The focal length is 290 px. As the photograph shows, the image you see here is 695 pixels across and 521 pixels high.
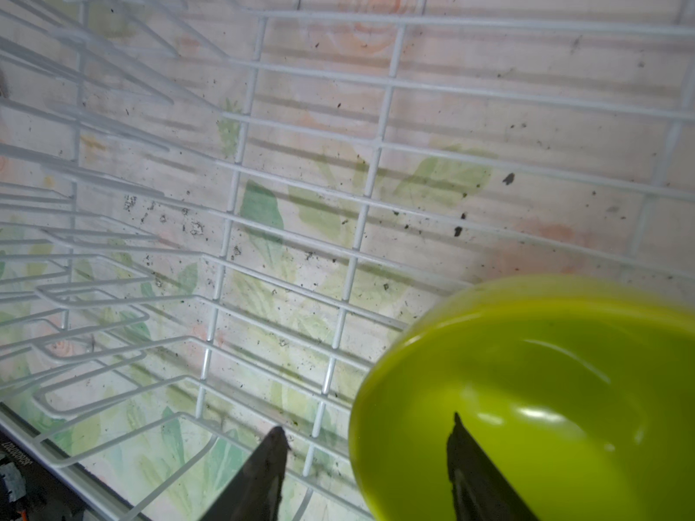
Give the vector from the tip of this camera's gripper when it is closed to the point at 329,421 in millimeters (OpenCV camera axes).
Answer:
(-17, 41, 91)

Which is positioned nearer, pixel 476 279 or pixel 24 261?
pixel 476 279

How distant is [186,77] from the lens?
215 mm

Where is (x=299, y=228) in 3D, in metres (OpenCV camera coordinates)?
(-0.029, -0.018, 0.186)

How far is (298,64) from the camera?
182 mm

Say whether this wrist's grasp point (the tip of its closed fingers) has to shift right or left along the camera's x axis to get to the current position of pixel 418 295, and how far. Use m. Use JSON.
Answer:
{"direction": "right", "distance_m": 0.034}

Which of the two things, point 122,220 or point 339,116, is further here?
point 122,220

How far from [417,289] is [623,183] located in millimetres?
97

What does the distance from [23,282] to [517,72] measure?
43.4 cm

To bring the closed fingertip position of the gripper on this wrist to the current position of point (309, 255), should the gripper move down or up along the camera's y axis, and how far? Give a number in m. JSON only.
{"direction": "up", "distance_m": 0.057}

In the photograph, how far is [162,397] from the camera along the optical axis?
23.9 centimetres

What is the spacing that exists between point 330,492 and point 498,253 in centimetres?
17.4

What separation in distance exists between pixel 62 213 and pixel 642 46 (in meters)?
0.396

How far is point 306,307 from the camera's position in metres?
0.186

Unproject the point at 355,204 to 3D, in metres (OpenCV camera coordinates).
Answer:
(0.005, -0.030, 0.171)

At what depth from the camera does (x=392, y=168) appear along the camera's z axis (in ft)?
0.532

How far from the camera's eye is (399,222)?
0.530 feet

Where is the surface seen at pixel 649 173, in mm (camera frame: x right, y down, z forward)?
(131, -35, 120)

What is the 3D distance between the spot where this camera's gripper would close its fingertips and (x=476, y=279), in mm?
95

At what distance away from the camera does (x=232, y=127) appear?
20.2 centimetres

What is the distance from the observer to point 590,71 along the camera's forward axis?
0.127 meters

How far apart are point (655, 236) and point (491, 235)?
0.217 ft

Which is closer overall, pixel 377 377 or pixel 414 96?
pixel 377 377

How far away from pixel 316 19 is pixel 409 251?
0.447 feet

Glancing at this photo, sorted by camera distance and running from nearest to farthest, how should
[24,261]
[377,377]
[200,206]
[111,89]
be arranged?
[377,377], [200,206], [111,89], [24,261]

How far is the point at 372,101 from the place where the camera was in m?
0.165

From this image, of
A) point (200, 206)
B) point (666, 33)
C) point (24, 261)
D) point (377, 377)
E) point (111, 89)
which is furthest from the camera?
point (24, 261)
